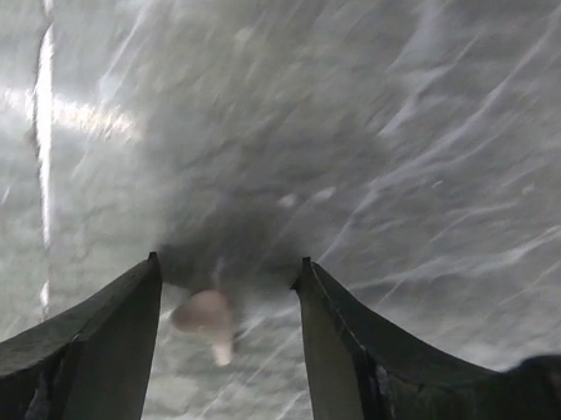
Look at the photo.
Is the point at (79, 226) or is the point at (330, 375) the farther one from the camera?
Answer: point at (79, 226)
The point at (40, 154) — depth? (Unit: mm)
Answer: 132
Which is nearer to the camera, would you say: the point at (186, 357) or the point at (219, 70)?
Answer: point at (219, 70)
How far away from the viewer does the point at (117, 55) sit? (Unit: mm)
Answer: 121
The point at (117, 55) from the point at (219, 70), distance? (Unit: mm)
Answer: 26
